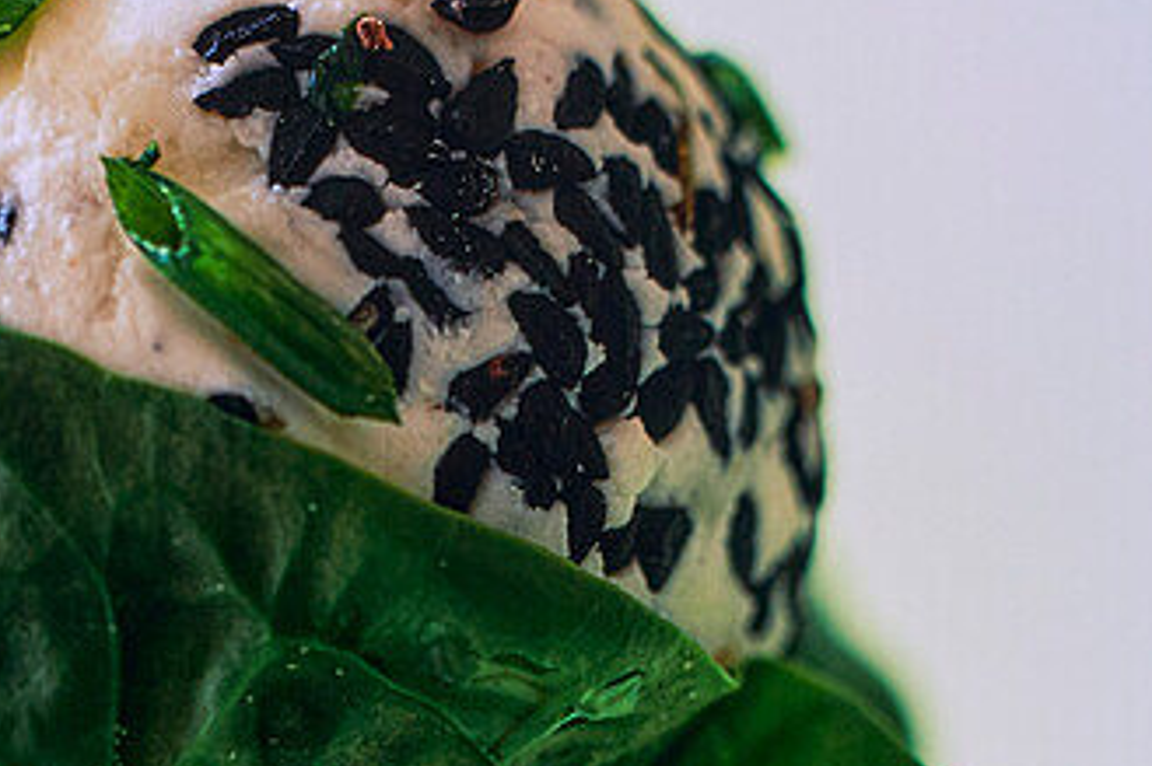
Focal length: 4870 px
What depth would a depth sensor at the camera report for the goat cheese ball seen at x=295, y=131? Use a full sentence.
The camera is separated from the goat cheese ball seen at x=295, y=131 by 147 mm.
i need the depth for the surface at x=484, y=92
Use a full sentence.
In this image, the depth of the surface at x=484, y=92 is roughly 149 mm.
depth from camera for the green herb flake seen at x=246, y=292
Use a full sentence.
The green herb flake seen at x=246, y=292 sits 144 mm from the camera.
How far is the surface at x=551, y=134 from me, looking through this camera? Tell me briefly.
The scene depth at the surface at x=551, y=134 is 150 mm.
